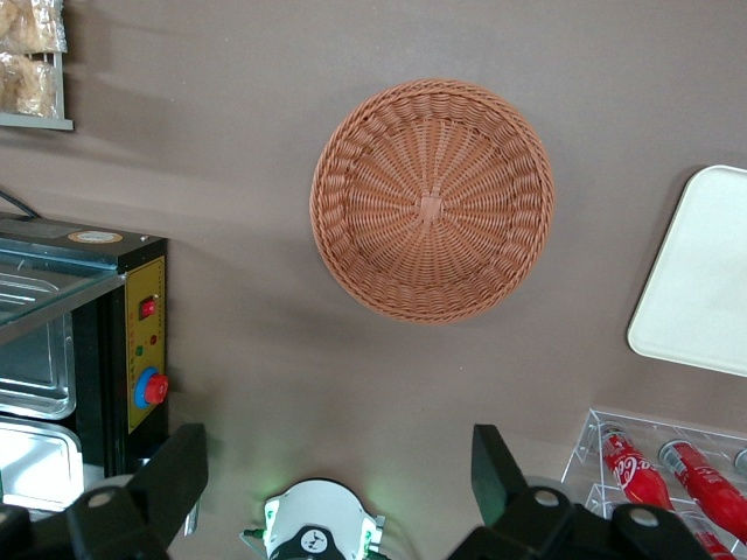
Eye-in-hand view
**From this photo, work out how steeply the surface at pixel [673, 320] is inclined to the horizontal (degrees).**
0 deg

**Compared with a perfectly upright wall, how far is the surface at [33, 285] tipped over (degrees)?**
3 deg

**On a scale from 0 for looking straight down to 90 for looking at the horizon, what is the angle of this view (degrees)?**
16 deg

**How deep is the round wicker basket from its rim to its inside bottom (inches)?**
1.7 in

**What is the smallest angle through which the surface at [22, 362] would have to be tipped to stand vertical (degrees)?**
88 deg

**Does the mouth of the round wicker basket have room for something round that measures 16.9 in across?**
no

